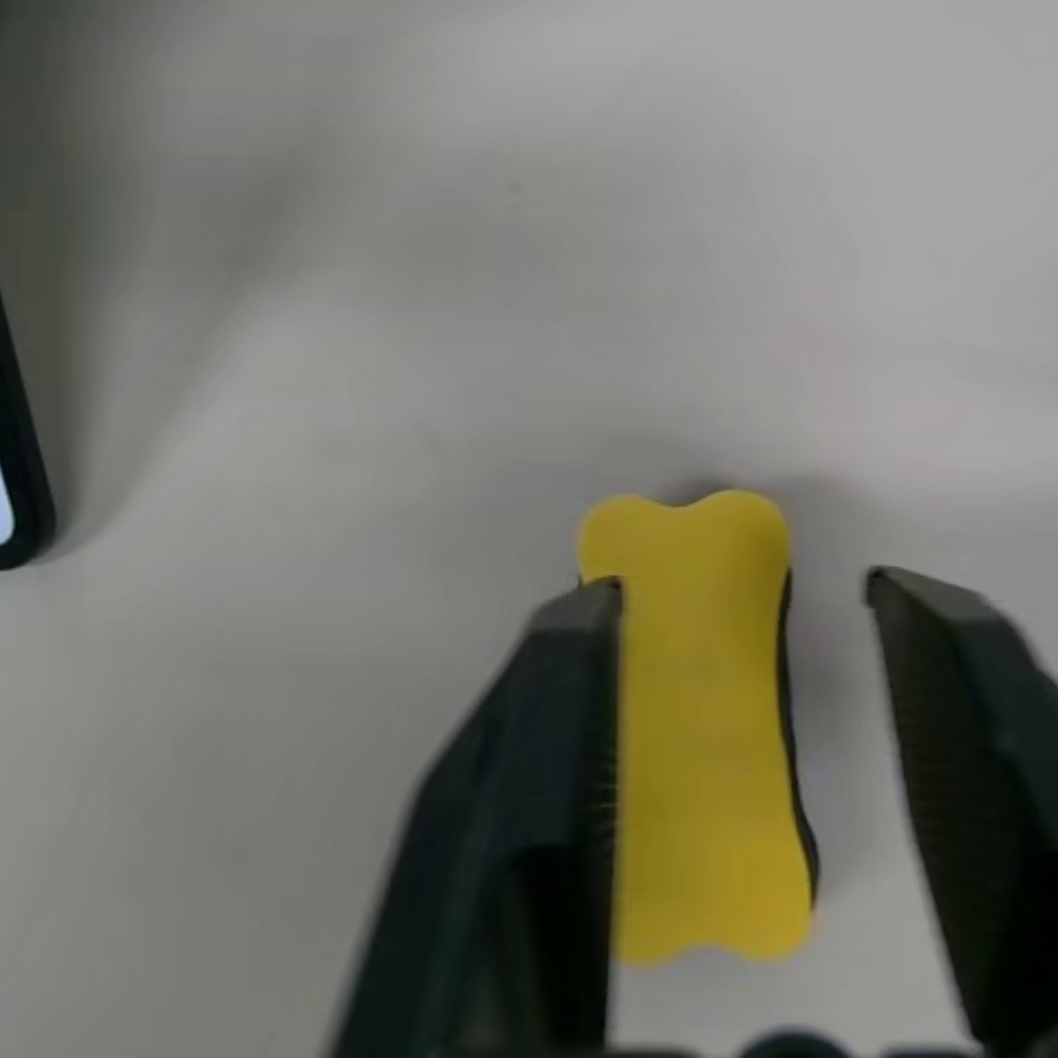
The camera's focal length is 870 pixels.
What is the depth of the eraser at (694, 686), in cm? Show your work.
True size ~ 5.8 cm
Edges: (681, 505), (714, 947)
Size in the image = sqrt((714 - 681)**2 + (947 - 505)**2) = 443 px
Depth = focal length * true size / size in the image = 870 * 5.8 / 443 = 11.4 cm
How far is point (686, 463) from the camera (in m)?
0.144
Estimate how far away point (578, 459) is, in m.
0.145
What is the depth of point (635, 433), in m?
0.145
